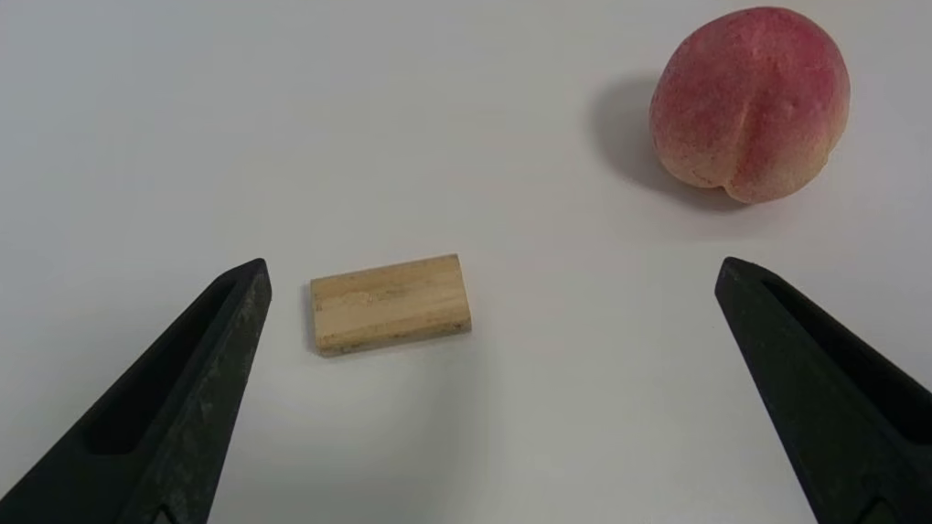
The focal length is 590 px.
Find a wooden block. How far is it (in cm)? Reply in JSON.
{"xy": [390, 303], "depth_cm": 23.3}
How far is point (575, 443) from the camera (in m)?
0.224
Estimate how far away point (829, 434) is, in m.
0.085
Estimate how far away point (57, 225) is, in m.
0.276
